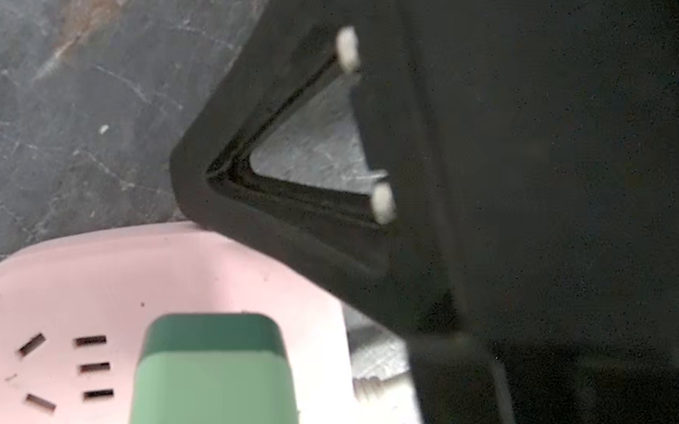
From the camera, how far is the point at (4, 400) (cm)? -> 10.8 centimetres
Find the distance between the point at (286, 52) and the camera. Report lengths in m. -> 0.087 metres
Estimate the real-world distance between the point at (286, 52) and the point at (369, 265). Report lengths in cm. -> 3.5 centimetres
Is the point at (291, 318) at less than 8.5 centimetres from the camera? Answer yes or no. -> no
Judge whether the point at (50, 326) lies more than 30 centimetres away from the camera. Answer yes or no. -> no
